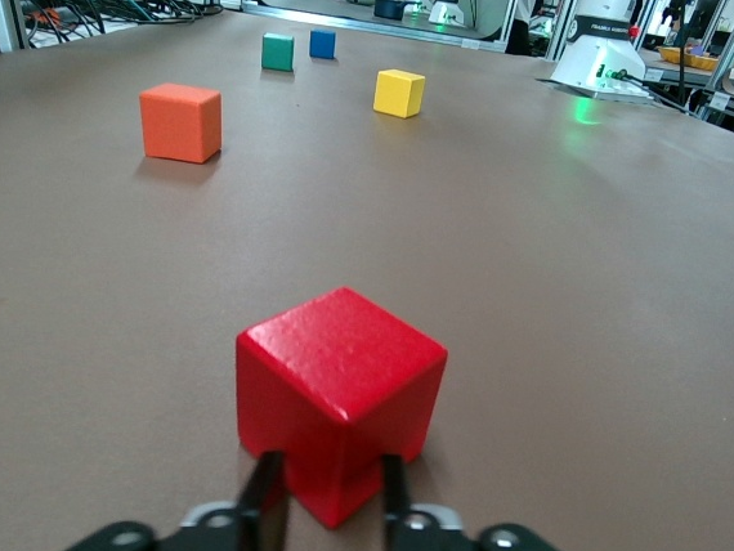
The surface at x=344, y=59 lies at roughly 107.9 centimetres from the camera.
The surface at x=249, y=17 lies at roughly 166.8 centimetres from the camera.
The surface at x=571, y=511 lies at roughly 16.8 centimetres from the camera.
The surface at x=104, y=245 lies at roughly 27.8 centimetres from the camera.
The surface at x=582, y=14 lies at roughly 112.1 centimetres from the camera.
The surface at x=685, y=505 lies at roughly 17.8 centimetres from the camera.
